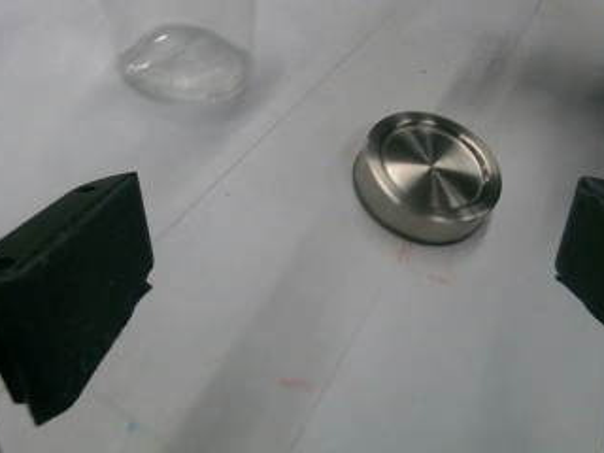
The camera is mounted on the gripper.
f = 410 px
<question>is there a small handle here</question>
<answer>No</answer>
